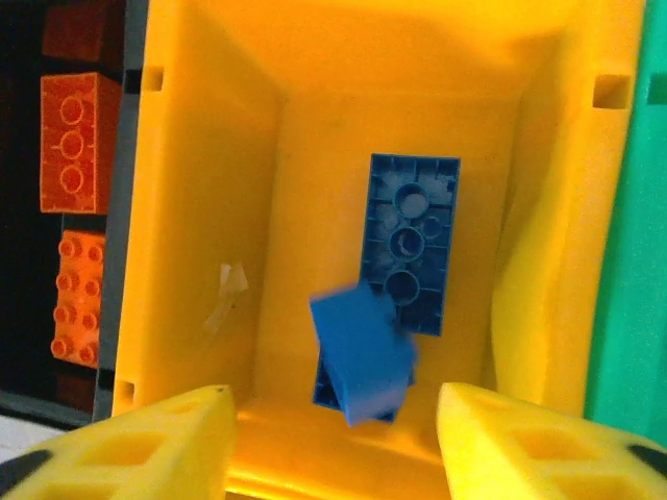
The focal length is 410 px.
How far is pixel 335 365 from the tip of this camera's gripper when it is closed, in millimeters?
31

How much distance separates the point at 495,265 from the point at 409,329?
47 millimetres

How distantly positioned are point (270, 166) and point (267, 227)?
2.6 centimetres

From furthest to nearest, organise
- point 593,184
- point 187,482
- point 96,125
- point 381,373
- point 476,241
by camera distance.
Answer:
point 96,125
point 476,241
point 381,373
point 593,184
point 187,482

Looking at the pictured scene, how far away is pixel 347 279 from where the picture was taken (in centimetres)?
17.7

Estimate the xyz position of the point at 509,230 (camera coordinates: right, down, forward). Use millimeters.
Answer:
(66, -8, 148)

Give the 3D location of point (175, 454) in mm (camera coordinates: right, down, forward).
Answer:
(-23, 31, 62)

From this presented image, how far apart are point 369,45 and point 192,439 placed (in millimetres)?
122

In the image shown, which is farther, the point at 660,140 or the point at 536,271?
the point at 536,271

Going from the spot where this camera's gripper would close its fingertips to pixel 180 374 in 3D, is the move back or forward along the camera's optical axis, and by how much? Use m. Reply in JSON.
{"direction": "forward", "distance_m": 0.037}

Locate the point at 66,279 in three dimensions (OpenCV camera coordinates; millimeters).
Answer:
(-127, 14, 196)

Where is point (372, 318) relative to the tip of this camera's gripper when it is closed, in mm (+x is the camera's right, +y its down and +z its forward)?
(13, -13, 41)

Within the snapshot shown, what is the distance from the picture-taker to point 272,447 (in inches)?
6.07

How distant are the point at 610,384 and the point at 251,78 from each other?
0.467ft

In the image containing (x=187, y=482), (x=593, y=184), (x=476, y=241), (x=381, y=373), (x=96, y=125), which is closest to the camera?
(x=187, y=482)

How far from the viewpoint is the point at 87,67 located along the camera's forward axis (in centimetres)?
18.6

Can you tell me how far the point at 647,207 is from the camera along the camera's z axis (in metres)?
0.085

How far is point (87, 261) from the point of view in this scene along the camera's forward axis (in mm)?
192

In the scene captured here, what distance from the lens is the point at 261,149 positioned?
0.164m

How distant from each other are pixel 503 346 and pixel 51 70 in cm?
22.8

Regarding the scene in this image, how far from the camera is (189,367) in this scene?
133mm

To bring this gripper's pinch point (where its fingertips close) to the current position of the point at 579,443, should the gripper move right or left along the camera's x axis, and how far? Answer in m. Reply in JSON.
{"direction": "right", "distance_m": 0.039}

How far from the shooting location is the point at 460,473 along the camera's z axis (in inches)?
3.13

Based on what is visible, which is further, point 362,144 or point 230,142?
point 362,144

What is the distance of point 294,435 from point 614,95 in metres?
0.150

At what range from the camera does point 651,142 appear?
0.085 meters
